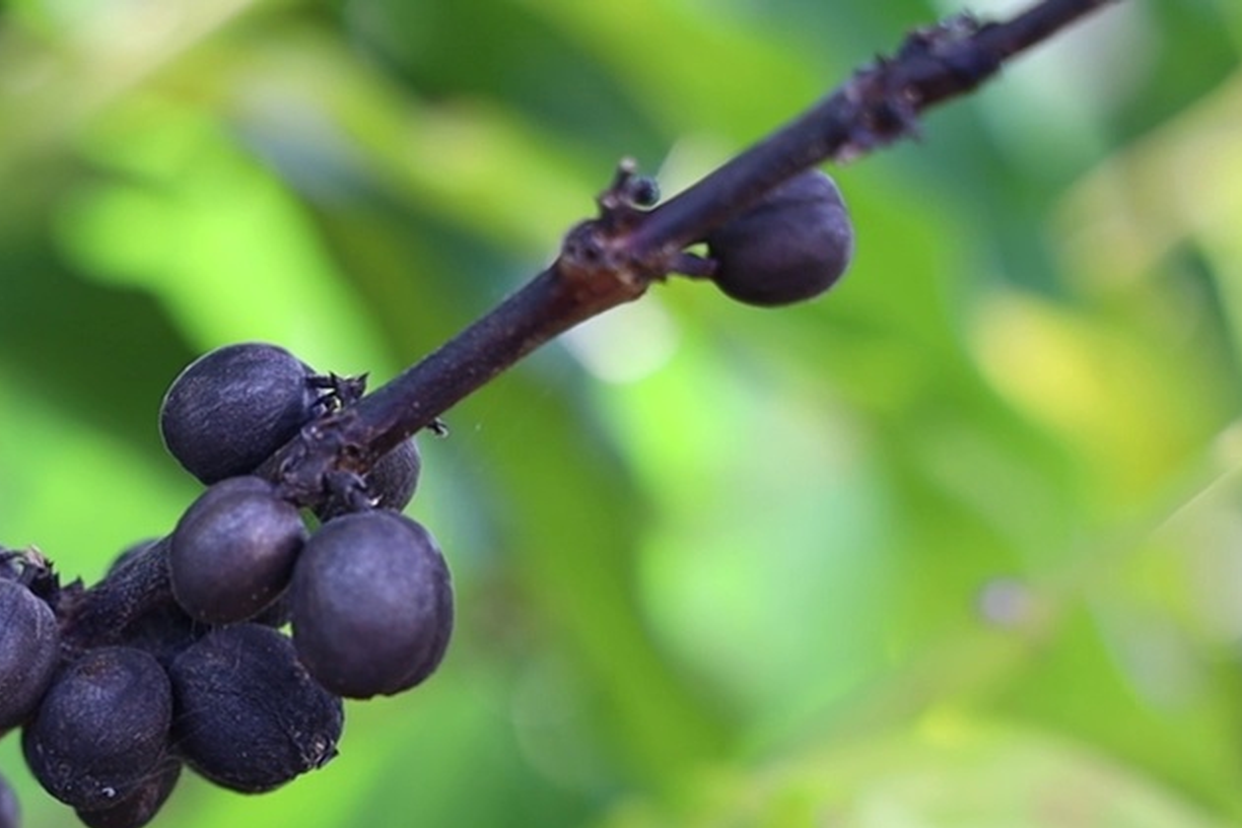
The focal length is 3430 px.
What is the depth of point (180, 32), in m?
0.44
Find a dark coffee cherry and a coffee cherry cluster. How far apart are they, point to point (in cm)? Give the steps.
Dark coffee cherry: pixel (371, 604), depth ~ 21.0 cm
Coffee cherry cluster: pixel (190, 612), depth ~ 21.8 cm
Difference across the image ~ 1.1 cm
Depth difference = 21.8 - 21.0 = 0.8 cm
Straight-line distance = sqrt(difference across the image**2 + depth difference**2) = sqrt(1.1**2 + 0.8**2) = 1.4 cm
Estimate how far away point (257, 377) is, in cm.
22.4
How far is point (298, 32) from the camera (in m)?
0.46
